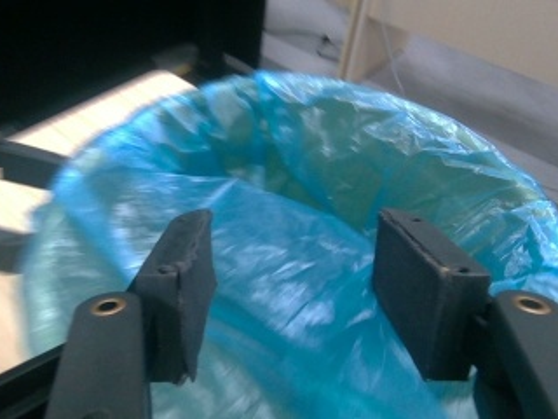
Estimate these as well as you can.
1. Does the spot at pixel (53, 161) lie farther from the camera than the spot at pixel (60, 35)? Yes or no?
No.
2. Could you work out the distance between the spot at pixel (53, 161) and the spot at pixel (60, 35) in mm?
From the spot at pixel (53, 161) to the spot at pixel (60, 35) it is 1199mm.
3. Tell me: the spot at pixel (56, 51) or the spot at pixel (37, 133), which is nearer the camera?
Comparing the spot at pixel (56, 51) with the spot at pixel (37, 133), the nearer to the camera is the spot at pixel (37, 133).
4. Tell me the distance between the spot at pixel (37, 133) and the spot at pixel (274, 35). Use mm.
The distance of the spot at pixel (37, 133) from the spot at pixel (274, 35) is about 1703mm.
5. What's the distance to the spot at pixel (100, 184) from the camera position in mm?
The camera sees the spot at pixel (100, 184) at a depth of 171mm.
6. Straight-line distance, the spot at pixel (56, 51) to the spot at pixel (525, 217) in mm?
The Euclidean distance from the spot at pixel (56, 51) to the spot at pixel (525, 217) measures 1375mm.
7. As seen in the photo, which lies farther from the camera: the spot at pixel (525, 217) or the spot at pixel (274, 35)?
Comparing the spot at pixel (274, 35) and the spot at pixel (525, 217), the more distant object is the spot at pixel (274, 35).
